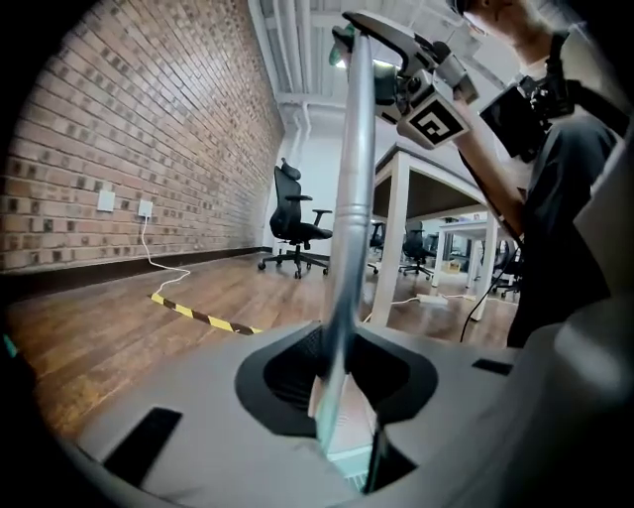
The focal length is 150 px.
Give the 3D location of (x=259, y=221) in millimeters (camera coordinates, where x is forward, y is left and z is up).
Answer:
(2133, 944, 466)

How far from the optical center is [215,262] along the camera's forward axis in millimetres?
1163

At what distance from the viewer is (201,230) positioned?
3.394 ft

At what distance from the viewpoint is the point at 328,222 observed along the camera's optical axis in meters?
2.355

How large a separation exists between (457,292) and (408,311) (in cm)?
100.8

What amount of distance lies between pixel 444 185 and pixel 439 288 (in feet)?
4.017

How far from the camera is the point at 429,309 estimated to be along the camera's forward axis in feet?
2.609

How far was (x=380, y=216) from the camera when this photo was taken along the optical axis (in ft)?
4.336

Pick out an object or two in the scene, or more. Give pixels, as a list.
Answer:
- thin metal pole (352, 199)

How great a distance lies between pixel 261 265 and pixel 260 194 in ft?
4.205

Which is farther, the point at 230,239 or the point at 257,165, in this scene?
the point at 257,165

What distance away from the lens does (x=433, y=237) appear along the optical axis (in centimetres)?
230.5

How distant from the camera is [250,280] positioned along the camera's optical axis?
3.003 feet

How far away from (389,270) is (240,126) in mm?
1811

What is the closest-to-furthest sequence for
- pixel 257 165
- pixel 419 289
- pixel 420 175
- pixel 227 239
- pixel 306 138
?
pixel 420 175 < pixel 419 289 < pixel 227 239 < pixel 257 165 < pixel 306 138

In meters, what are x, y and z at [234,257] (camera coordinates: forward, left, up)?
(1.497, 0.954, -0.053)

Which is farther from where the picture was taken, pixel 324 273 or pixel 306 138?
pixel 306 138

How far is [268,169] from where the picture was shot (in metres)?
2.076
